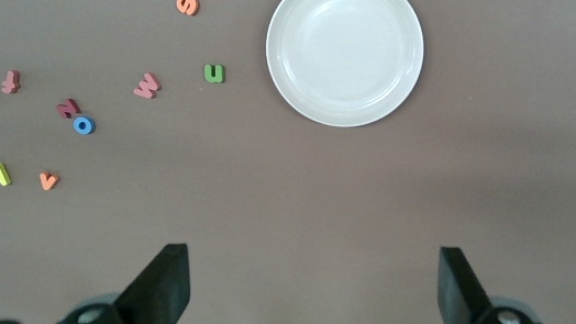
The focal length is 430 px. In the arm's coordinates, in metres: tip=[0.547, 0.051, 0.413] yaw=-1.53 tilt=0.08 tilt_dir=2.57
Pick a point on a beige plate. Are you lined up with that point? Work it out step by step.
Beige plate: at (345, 47)
Spot straight below the gripper: (349, 89)
Gap right in the image ≈ -0.005 m
Gap up in the image ≈ 0.055 m
Image right, in the arm's axes = (cos(yaw), sin(yaw)) = (cos(-1.53), sin(-1.53)) = (0.041, -0.999)
Image up, in the arm's axes = (-sin(yaw), cos(yaw)) = (0.999, 0.041)
Move = gap right * image right + gap up * image up = -0.005 * (0.041, -0.999) + 0.055 * (0.999, 0.041) = (0.055, 0.007) m
Target = tip + move = (0.547, 0.051) + (0.055, 0.007) = (0.602, 0.058) m
Length of the move = sqrt(0.055^2 + 0.007^2) = 0.055 m
Lined up (within 0.02 m)? 0.055 >= 0.02, so no
